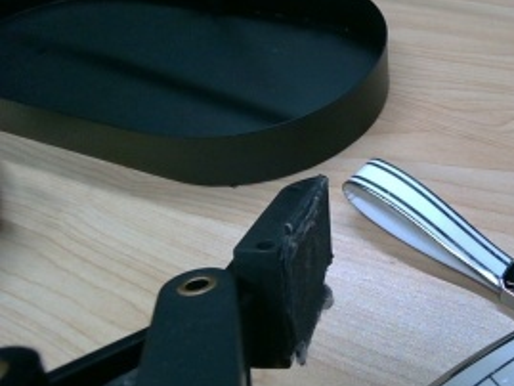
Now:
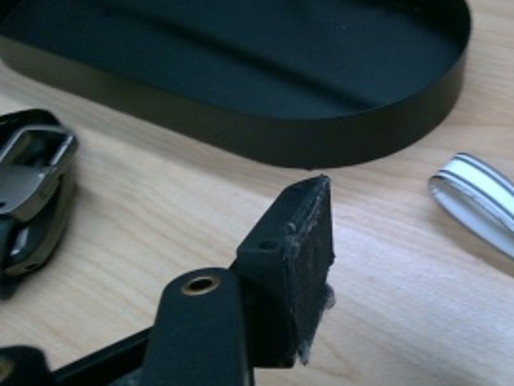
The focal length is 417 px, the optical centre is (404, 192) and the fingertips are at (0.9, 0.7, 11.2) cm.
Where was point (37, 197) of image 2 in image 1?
out of view
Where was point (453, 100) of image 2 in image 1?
[377, 110]
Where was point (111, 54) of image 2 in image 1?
[44, 90]
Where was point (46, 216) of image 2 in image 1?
out of view
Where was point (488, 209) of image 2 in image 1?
[399, 210]
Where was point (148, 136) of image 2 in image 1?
[75, 166]
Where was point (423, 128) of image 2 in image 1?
[347, 139]
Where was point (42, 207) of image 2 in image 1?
out of view
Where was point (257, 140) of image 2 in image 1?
[184, 161]
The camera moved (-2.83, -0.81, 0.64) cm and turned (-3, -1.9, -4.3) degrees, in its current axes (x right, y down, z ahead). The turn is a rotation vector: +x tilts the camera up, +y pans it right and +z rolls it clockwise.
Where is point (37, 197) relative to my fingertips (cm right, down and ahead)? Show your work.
In image 1: out of view, so can't triangulate
Depth: about 14.5 cm
Right of the camera = (x - centre x) * depth / focal length = (37 - 404) * 14.5 / 417 = -12.8 cm
Down from the camera = (y - centre y) * depth / focal length = (197 - 192) * 14.5 / 417 = 0.2 cm
Offset = (right, down, depth) - fingertips = (-12.8, 0.2, 14.5) - (0.9, 0.7, 11.2) = (-13.7, -0.5, 3.3) cm
Between the fingers? no
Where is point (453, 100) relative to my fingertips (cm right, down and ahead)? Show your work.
In image 1: (377, 110)
Lens distortion: small
Without the rotation = (377, 110) rotated by (3, 1.9, 4.3) degrees = (398, 86)
Shift in x = 398 - 453 = -55 px
Pixels from centre = 398 - 404 = -6 px
Depth = (focal length * move right - pixels from centre * move ahead) / shift = (417 * (-2.83) - (-6) * 0.64) / (-55) = (-1180.11 - (-3.84)) / (-55) = -1176.27 / (-55) = 21.4 cm
Right of the camera = (x - centre x) * depth / focal length = (453 - 404) * 21.4 / 417 = 2.5 cm
Down from the camera = (y - centre y) * depth / focal length = (100 - 192) * 21.4 / 417 = -4.7 cm
Offset = (right, down, depth) - fingertips = (2.5, -4.7, 21.4) - (0.9, 0.7, 11.2) = (1.6, -5.4, 10.2) cm
Between the fingers? no
